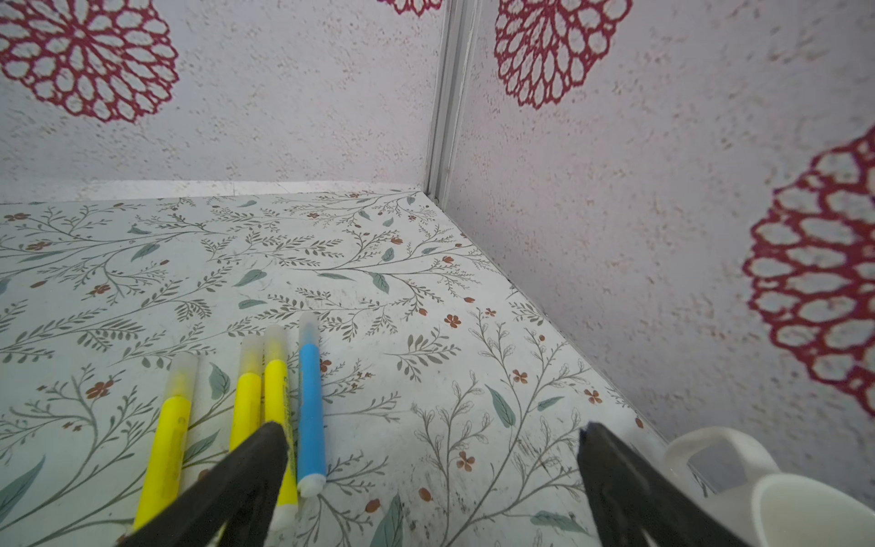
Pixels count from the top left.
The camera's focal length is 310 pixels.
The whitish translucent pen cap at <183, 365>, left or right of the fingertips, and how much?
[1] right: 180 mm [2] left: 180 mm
2
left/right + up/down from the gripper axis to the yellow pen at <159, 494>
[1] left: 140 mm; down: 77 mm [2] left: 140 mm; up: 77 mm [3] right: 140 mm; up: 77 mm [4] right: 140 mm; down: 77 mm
1
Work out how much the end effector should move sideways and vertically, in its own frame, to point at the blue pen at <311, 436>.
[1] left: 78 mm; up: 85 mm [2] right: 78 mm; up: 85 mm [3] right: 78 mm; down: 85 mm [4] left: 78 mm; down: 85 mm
4
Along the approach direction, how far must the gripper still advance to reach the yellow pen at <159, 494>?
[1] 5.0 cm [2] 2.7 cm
2
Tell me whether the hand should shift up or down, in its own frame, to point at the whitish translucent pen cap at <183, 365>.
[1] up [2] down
2
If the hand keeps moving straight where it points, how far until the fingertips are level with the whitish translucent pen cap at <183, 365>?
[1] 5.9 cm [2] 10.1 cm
2
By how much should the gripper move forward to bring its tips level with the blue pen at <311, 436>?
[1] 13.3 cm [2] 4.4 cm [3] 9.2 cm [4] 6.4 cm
4
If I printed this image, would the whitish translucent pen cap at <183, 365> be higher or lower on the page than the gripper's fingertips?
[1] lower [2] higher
2
